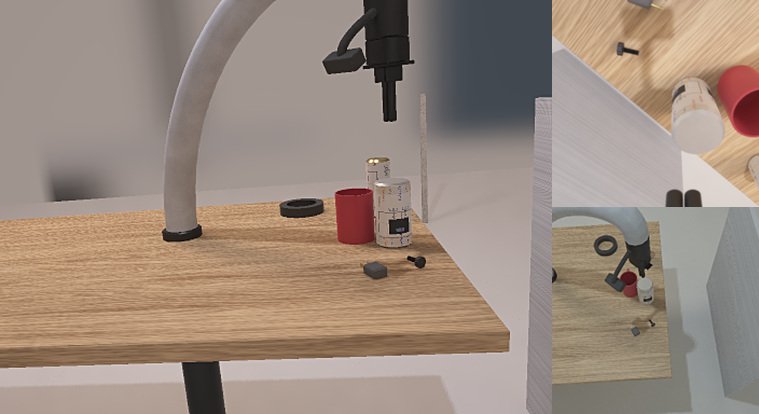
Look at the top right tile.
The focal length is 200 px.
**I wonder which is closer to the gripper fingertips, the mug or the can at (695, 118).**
the can

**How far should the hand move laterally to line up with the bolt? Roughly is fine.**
left: 3 in

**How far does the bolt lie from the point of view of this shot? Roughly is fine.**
12 in

